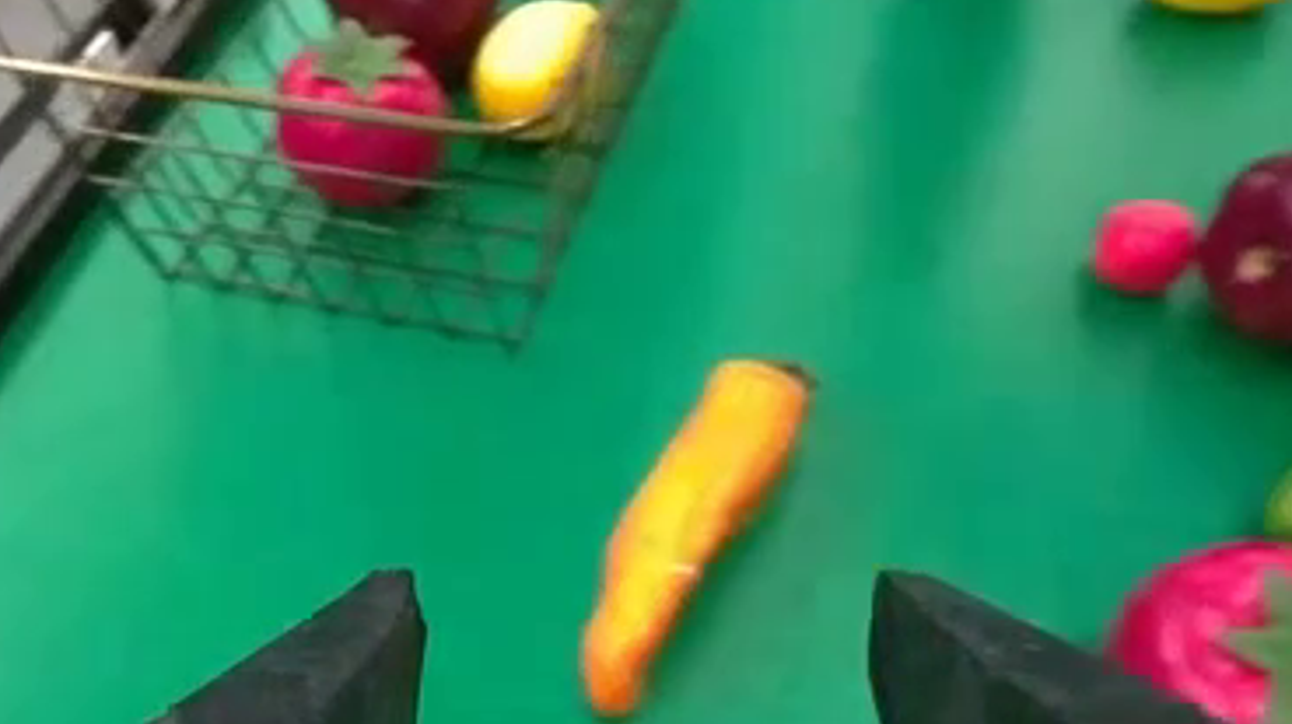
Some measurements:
If the robot must leave behind whichever item appears nearer the bottom of the photo, which of the red tomato-like fruit at (1146, 236) or the orange carrot does it take?
The red tomato-like fruit

If someone said the orange carrot is to the right of the red tomato-like fruit at (1146, 236) in this photo, would they be right?
No

Suppose the frame gets spun around a half turn. Would the orange carrot then be to the left or right of the red tomato-like fruit at (1146, 236)?
Right

If you slide a card upward over the picture from the bottom, which of the orange carrot or the red tomato-like fruit at (1146, 236) disappears sooner?
The orange carrot

